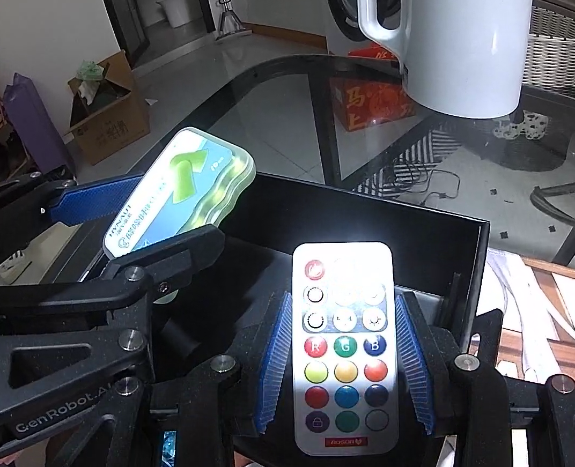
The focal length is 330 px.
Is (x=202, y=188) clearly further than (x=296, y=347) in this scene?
Yes

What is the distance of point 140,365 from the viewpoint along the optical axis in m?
0.077

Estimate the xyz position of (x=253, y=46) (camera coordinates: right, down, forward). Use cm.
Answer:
(-24.8, -114.5, 180.7)

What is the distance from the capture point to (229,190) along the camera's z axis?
141mm

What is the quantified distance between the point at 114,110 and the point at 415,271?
138.6 centimetres

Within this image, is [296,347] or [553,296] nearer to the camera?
[296,347]

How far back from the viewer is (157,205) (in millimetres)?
143

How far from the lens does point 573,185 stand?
20.3 centimetres

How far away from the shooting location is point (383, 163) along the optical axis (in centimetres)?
27.0

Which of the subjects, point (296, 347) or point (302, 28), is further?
point (302, 28)

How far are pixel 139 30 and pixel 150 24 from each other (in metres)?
1.236

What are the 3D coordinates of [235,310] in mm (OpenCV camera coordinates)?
(-33, 47, 199)

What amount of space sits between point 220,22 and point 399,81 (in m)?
2.210

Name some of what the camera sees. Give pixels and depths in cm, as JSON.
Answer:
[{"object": "black box", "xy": [382, 214], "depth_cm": 14.6}, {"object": "white remote control", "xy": [343, 348], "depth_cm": 11.4}]

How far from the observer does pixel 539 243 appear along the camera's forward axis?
0.181 m

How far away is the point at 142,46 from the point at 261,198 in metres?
2.793

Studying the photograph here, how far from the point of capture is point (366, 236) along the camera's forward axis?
6.44 inches

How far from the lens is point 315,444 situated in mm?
102
